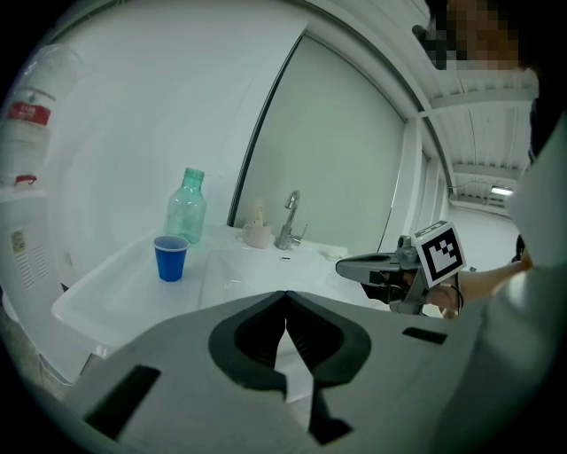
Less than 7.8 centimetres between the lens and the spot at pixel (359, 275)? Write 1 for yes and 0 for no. 0
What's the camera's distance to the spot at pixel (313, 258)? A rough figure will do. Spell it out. Sixty-two centimetres
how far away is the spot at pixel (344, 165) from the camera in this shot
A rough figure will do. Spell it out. Eighty-nine centimetres
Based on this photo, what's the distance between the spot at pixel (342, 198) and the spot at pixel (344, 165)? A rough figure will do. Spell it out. Twenty-five centimetres
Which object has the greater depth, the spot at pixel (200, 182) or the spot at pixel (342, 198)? The spot at pixel (342, 198)
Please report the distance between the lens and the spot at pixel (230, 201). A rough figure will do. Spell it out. Fifty-four centimetres
